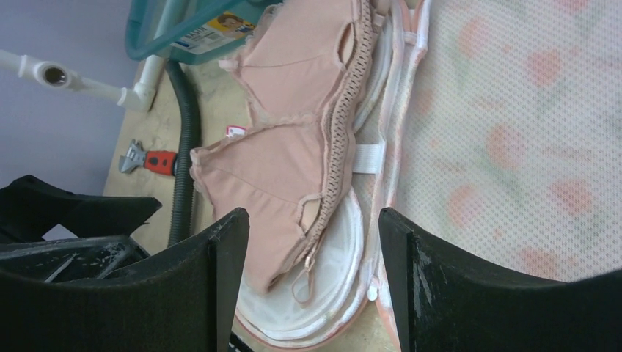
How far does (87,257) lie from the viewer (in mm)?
211

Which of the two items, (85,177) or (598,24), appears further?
(85,177)

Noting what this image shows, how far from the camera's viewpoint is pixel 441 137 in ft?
0.736

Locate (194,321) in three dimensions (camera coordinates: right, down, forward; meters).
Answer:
(-0.033, 0.037, 0.084)

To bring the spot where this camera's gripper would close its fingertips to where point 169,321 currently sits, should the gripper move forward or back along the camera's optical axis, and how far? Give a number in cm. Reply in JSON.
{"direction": "back", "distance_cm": 8.0}

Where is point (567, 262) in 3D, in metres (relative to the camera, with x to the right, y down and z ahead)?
(0.134, 0.044, 0.168)

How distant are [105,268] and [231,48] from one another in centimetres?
30.6

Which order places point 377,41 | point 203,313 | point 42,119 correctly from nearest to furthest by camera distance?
point 203,313
point 377,41
point 42,119

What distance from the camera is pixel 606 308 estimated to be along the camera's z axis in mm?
37

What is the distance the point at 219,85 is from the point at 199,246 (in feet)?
1.248

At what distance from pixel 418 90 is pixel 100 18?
0.690 metres

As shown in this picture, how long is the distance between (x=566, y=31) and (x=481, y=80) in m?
0.050

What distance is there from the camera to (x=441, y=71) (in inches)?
9.16

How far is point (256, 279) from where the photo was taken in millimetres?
260

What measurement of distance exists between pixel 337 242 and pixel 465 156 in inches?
4.29

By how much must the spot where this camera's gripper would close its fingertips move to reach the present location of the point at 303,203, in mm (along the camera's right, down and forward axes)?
(-9, 3, 108)

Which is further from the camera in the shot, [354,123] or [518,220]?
[354,123]

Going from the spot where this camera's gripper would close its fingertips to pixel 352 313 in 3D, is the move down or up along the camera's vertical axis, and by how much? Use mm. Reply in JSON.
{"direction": "down", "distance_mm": 77}

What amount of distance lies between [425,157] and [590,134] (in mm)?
92

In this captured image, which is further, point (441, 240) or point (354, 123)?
point (354, 123)

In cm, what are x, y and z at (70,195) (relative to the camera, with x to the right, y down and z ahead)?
(-22.8, 1.3, 29.1)

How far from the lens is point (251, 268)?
26.5 centimetres

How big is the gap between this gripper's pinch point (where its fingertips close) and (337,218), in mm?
97

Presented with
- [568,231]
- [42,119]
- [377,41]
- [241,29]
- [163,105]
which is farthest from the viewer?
[42,119]

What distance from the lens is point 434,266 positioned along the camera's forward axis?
0.082 metres

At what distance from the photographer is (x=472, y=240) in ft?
0.655

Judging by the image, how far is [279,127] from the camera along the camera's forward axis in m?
0.255
